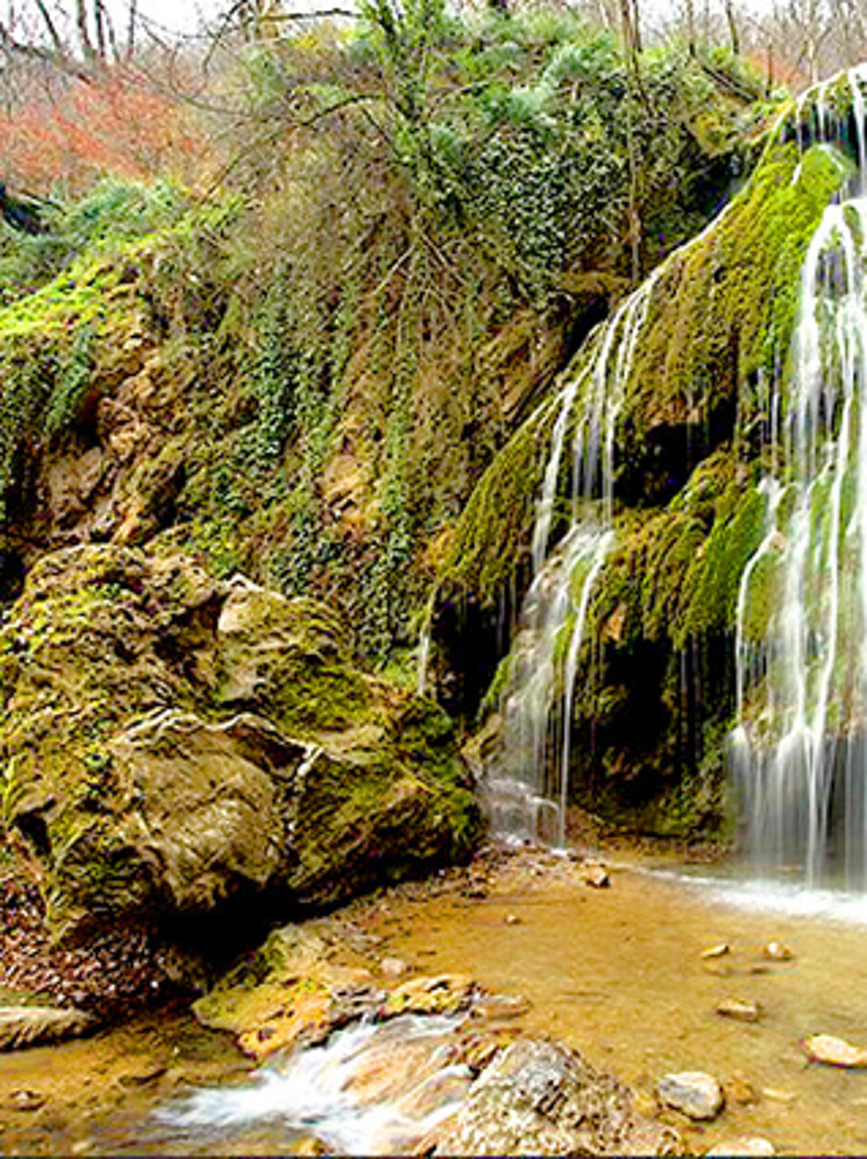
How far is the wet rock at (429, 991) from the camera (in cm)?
372.1
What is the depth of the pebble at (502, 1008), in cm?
361.8
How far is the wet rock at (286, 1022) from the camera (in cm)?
366.6
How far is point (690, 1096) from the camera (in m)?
2.812
